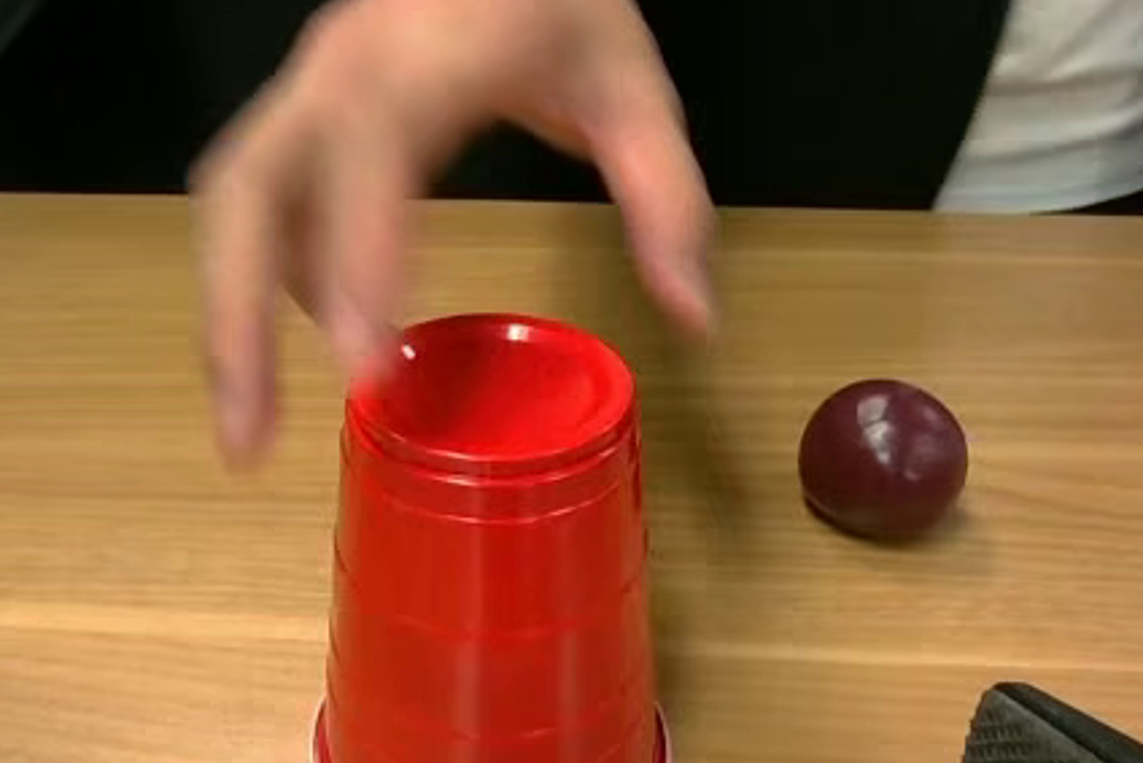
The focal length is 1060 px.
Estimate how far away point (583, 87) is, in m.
0.26
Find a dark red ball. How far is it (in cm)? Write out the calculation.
Position in the image: (882, 446)
Endpoints: (799, 459), (966, 459)
Apparent size = 966 - 799 = 167 px
Physical size: about 5.1 cm
Distance = focal length * physical size / apparent size = 1060 * 5.1 / 167 = 32.4 cm
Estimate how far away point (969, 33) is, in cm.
57.1
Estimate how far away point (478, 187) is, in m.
0.66
